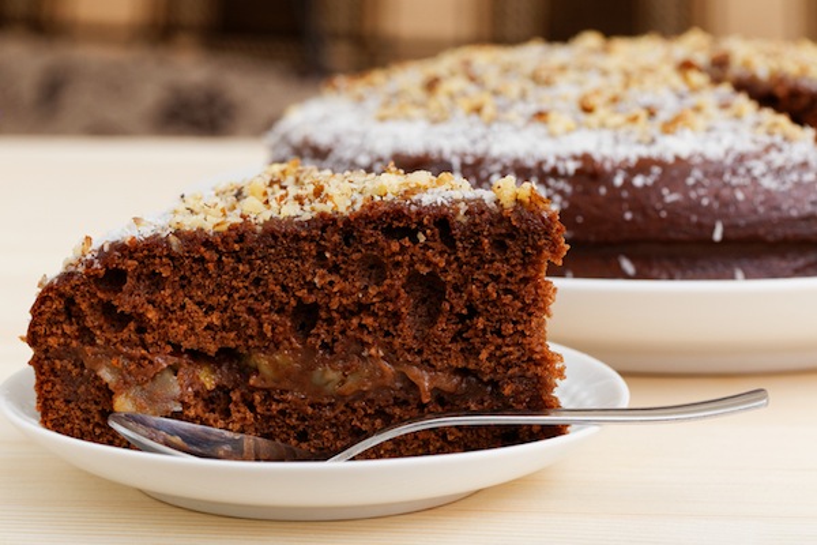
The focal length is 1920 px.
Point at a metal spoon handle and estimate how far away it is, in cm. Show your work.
Position in the image: (565, 418)
Opposite edges: (328, 459), (765, 402)
Apparent size = sqrt((765 - 328)^2 + (459 - 402)^2) = 441 px
Physical size ≈ 9.0 cm
Depth = focal length * physical size / apparent size = 1920 * 9.0 / 441 = 39.2 cm
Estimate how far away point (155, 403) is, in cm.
40.6
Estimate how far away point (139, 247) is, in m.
0.398
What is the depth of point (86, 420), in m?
0.407
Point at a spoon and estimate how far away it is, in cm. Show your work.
Position in the image: (271, 450)
Opposite edges: (113, 428), (767, 401)
Apparent size = sqrt((767 - 113)^2 + (428 - 401)^2) = 655 px
Physical size ≈ 13.4 cm
Depth = focal length * physical size / apparent size = 1920 * 13.4 / 655 = 39.3 cm
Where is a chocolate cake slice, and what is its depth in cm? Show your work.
Position in the image: (309, 312)
Opposite edges: (27, 337), (550, 292)
Apparent size = sqrt((550 - 27)^2 + (337 - 292)^2) = 525 px
Physical size ≈ 11.1 cm
Depth = focal length * physical size / apparent size = 1920 * 11.1 / 525 = 40.6 cm
